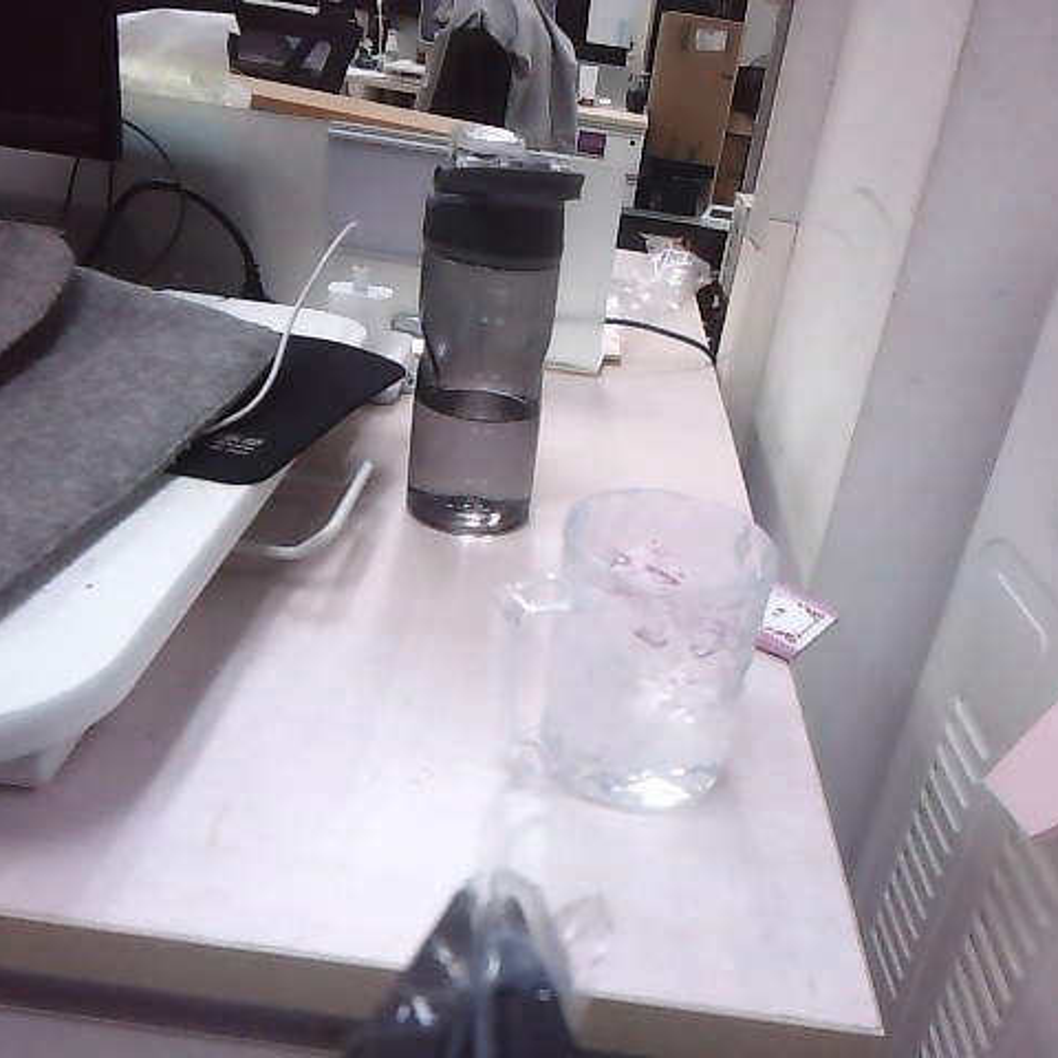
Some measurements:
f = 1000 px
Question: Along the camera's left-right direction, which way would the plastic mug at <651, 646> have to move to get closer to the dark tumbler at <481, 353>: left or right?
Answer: left

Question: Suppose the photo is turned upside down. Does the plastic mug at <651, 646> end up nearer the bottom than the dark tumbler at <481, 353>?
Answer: no

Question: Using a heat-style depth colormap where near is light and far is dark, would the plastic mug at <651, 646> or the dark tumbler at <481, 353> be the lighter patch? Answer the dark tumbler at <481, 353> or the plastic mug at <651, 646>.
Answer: the plastic mug

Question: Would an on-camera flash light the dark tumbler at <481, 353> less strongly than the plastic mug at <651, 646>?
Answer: yes

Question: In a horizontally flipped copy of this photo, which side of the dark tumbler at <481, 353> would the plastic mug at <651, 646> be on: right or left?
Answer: left

